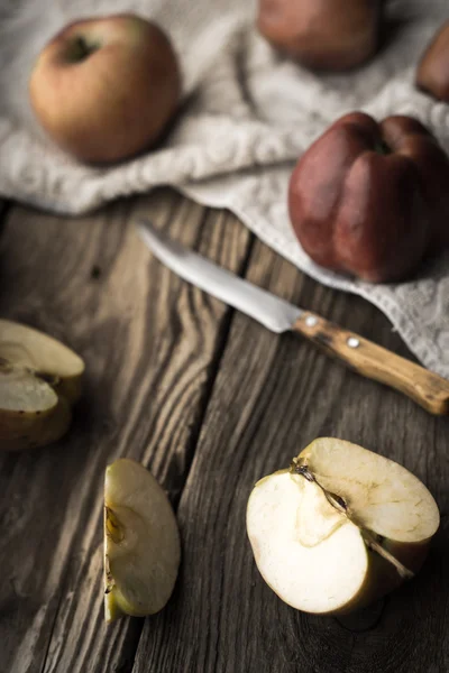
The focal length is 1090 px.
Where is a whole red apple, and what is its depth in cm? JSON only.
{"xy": [106, 86], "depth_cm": 51.5}
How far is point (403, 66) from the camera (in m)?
0.551
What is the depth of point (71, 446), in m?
0.448
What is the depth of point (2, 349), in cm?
44.1
